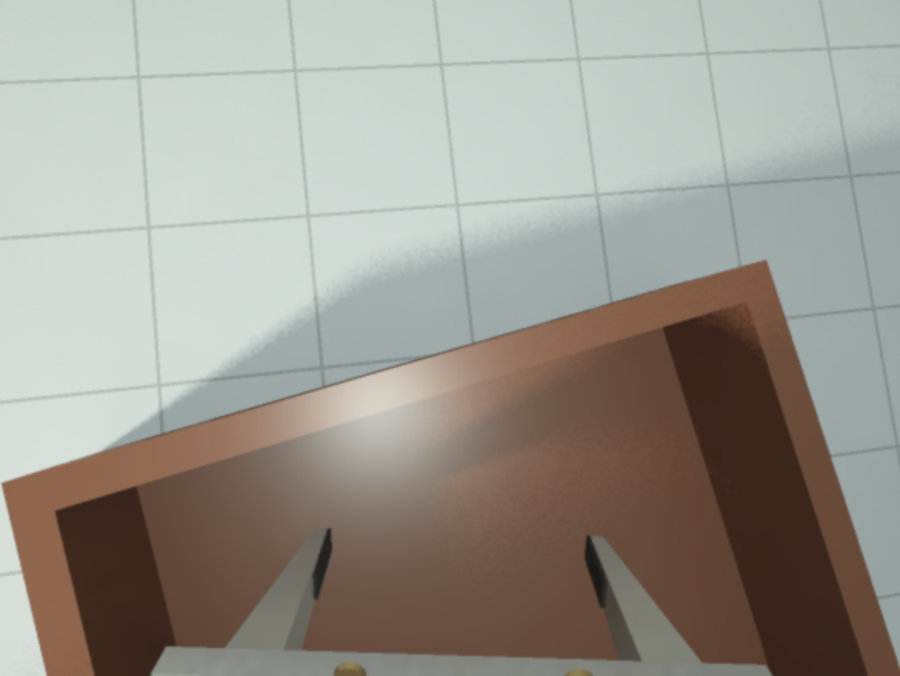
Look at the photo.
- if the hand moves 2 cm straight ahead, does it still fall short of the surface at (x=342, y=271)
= Yes.
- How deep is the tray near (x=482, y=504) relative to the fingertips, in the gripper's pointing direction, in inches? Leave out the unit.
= 0.8
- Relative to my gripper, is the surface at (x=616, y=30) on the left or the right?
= right
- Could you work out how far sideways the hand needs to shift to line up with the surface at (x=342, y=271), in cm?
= left: 3.1
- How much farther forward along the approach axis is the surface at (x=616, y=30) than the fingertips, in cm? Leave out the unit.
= 7.6
